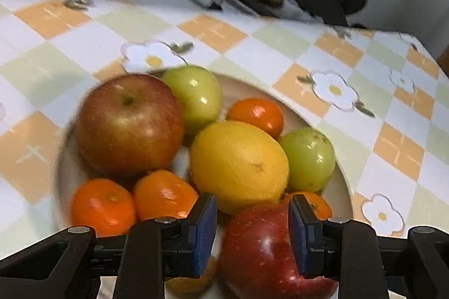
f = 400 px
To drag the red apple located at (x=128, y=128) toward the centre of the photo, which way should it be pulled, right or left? Right
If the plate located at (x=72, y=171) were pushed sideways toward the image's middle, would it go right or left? Right
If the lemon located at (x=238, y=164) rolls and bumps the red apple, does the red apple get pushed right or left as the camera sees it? Left
